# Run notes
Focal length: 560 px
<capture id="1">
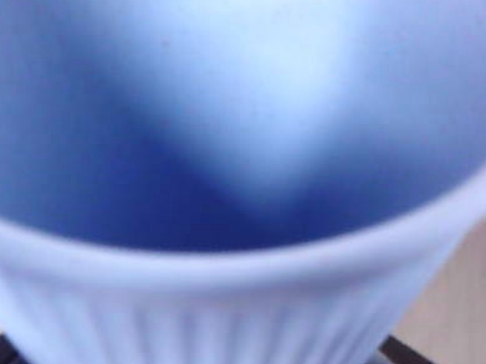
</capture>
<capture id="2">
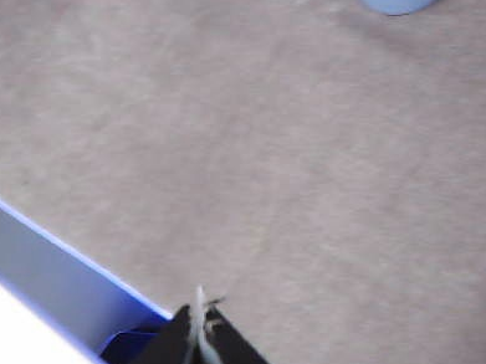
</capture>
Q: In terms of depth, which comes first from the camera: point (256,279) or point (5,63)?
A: point (256,279)
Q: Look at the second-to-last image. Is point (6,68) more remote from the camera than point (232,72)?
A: No.
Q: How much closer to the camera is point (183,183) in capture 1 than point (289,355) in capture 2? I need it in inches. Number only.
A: 7.0
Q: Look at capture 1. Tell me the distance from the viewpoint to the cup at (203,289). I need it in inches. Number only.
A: 2.1
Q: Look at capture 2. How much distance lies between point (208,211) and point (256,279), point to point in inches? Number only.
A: 2.1
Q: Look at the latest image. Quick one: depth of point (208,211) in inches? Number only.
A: 13.7
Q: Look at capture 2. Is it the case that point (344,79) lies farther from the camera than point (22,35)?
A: No.
